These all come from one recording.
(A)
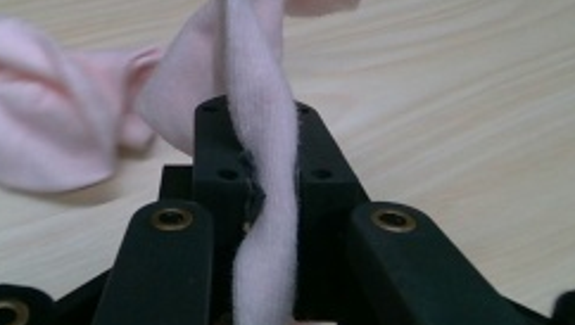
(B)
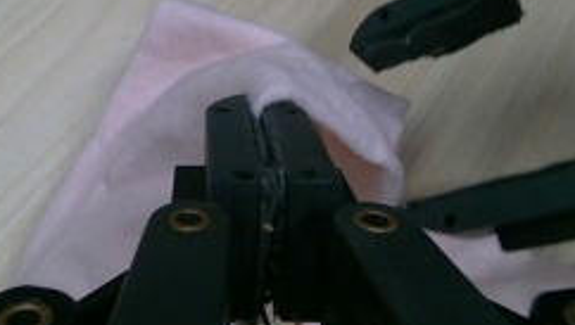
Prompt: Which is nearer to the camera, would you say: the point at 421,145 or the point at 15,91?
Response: point at 15,91

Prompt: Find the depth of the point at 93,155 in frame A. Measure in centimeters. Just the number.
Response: 19.3

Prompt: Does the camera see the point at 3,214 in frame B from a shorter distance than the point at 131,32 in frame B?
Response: Yes

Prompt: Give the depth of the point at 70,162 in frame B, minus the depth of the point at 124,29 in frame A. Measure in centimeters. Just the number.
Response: -6.4

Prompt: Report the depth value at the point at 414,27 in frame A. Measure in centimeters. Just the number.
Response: 27.3

